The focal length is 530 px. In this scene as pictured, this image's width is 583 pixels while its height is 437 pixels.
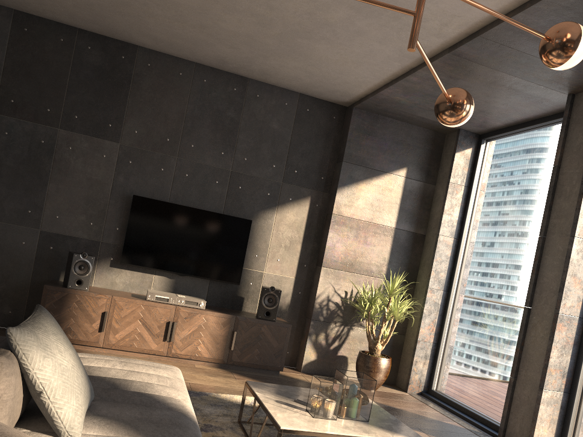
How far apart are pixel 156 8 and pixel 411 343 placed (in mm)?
4281

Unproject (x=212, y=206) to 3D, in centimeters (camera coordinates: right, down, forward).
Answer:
(-85, -12, 577)

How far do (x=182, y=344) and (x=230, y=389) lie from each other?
33.8 inches

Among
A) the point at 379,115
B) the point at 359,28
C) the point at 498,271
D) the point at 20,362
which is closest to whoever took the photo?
the point at 20,362

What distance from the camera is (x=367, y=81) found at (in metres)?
5.33

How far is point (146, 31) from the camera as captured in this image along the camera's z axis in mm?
5191

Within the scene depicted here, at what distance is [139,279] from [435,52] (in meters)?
3.56

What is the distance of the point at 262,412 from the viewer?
12.9 ft

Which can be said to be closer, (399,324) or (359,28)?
(359,28)

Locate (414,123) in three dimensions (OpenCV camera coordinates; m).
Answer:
(1.40, -1.07, 6.20)

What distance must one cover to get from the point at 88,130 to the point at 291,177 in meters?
2.16

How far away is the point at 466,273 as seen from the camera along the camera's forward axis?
579 cm

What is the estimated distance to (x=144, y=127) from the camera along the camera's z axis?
220 inches

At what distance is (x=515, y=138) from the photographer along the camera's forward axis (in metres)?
5.55

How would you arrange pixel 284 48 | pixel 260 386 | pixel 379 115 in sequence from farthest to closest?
pixel 379 115 → pixel 284 48 → pixel 260 386

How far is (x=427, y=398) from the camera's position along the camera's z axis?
5.71 meters

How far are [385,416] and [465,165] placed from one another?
3534 mm

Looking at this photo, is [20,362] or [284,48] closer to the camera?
[20,362]

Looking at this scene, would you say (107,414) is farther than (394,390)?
No

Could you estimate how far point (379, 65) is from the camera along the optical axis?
488 centimetres

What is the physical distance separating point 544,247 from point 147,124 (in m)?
3.97

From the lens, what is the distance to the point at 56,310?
4.82m

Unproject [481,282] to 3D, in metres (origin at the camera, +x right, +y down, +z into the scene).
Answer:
(1.98, 0.67, 5.51)
